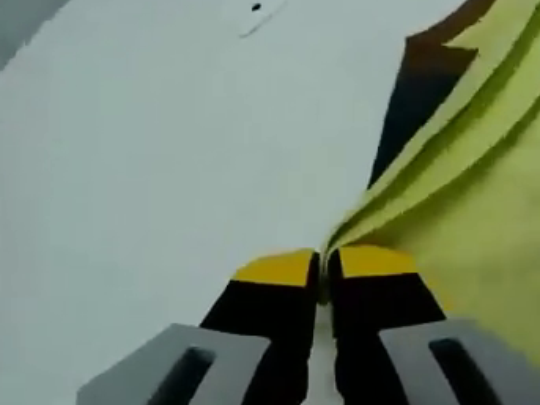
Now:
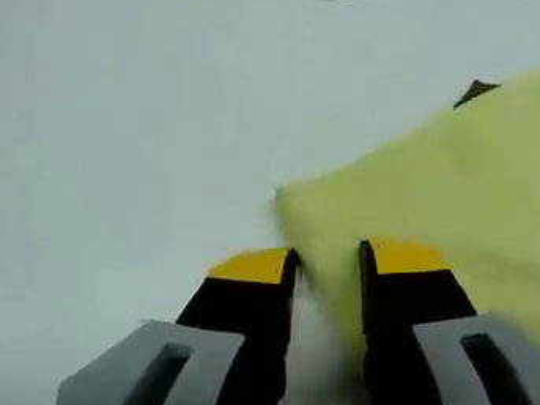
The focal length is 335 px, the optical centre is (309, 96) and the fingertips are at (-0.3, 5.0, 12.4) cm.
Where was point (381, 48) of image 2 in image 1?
[312, 50]
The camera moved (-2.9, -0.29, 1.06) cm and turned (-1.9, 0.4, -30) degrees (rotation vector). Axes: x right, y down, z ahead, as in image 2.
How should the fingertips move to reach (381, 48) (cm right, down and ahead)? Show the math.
In image 1: (312, 50)
Lens distortion: small
Corrected for the turn = (312, 50) rotated by (1.9, -0.4, 30) degrees = (335, 46)
Shift in x = 335 - 381 = -46 px
Pixels from centre = 335 - 309 = 26 px
Depth = (focal length × move right - pixels from centre × move ahead) / shift = (335 × (-2.9) - 26 × 1.06) / (-46) = (-971.5 - 27.56) / (-46) = -999.06 / (-46) = 21.7 cm
Right of the camera ≈ 4.8 cm
Down from the camera ≈ -3.2 cm
Offset = (right, down, depth) - fingertips = (4.8, -3.2, 21.7) - (-0.3, 5.0, 12.4) = (5.1, -8.2, 9.3) cm
If I closed now, would that point be between the fingertips? no
